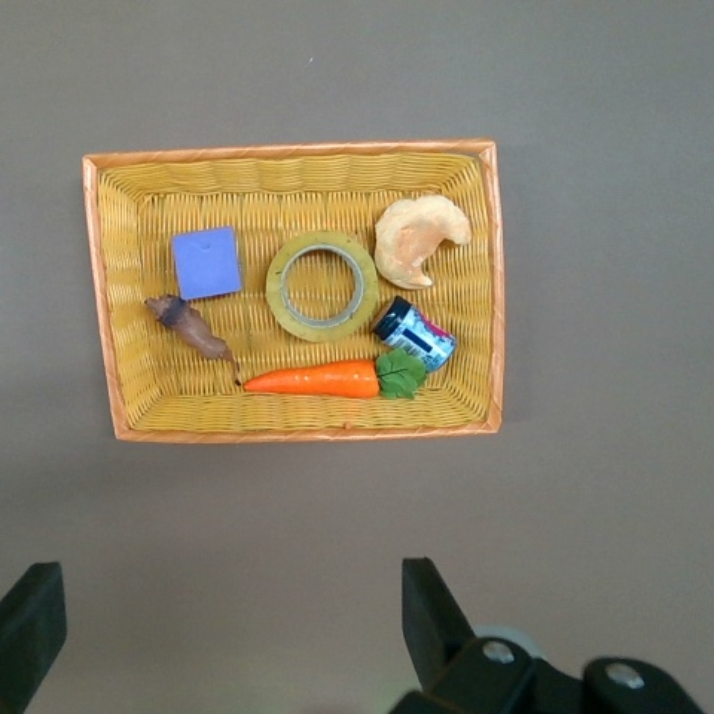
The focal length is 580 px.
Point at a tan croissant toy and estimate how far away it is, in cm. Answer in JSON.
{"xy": [421, 238], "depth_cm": 56.0}
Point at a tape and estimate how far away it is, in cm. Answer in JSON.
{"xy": [278, 286], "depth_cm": 57.6}
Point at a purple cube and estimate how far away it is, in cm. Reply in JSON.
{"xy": [206, 265], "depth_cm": 55.8}
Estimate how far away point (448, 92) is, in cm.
59.0
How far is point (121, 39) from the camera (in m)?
0.592
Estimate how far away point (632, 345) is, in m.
0.622
